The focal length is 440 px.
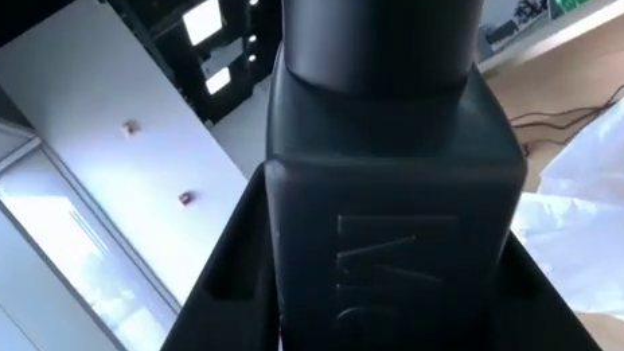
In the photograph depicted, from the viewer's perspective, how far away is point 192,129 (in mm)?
3189

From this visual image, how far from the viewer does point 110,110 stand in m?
3.15

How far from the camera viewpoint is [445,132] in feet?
0.20

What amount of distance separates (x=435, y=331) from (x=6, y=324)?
2.45 m

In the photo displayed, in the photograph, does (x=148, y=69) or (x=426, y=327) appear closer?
(x=426, y=327)

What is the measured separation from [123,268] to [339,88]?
129.60 inches

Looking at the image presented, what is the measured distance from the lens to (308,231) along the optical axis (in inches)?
2.52

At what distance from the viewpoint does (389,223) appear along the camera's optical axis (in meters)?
0.06

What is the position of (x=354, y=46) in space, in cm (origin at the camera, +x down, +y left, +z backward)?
(-1.9, -0.6, -6.3)

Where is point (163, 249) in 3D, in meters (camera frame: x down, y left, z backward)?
(0.520, 1.037, -3.087)

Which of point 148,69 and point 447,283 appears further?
point 148,69

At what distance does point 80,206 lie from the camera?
9.966ft

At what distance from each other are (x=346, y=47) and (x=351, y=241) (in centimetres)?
2.8

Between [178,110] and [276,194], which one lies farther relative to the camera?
[178,110]

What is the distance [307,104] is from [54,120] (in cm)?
355.9

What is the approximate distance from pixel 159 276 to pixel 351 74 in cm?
326.2

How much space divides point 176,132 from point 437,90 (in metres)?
3.27

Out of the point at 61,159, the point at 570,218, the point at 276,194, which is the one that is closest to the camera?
the point at 276,194

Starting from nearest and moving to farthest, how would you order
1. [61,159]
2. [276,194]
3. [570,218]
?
1. [276,194]
2. [570,218]
3. [61,159]

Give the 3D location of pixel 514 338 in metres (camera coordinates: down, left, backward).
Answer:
(0.027, -0.034, -0.072)

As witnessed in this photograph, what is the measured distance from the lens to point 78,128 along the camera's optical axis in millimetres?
3125

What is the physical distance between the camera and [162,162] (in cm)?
314.5

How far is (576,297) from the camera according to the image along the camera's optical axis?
0.28m
